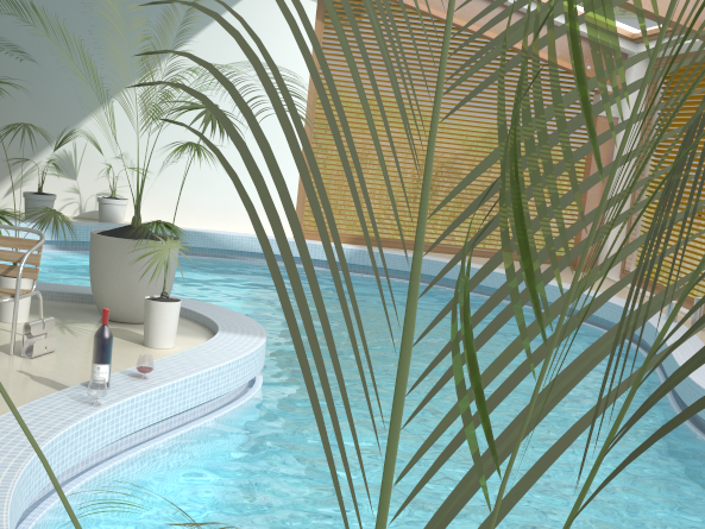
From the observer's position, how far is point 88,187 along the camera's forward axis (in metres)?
14.5

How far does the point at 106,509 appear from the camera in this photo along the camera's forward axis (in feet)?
16.0

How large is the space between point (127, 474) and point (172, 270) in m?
2.76

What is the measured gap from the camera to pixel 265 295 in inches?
450

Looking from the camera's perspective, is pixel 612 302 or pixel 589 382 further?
pixel 612 302

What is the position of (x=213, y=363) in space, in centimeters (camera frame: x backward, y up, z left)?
(-654, -61, 86)

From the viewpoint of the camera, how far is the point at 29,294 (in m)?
6.70

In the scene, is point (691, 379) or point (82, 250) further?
point (82, 250)

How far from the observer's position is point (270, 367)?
317 inches

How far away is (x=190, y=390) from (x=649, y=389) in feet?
14.2

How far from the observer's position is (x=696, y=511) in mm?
5750

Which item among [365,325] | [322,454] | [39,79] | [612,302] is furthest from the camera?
[39,79]

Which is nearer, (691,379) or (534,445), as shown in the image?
(534,445)

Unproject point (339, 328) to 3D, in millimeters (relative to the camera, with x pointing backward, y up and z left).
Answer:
(-9965, -608, 123)

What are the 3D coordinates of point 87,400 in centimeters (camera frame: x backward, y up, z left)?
(-543, -70, 136)

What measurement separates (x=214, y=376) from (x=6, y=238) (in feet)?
5.55

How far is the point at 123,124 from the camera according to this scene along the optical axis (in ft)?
47.3

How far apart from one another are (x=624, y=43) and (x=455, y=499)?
1407 cm

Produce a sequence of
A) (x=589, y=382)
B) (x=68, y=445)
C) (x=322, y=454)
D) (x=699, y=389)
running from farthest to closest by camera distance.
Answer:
(x=589, y=382)
(x=699, y=389)
(x=322, y=454)
(x=68, y=445)

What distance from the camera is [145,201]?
574 inches

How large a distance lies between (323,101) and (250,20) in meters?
13.8

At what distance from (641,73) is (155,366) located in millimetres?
9914

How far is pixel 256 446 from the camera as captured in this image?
6.07 meters
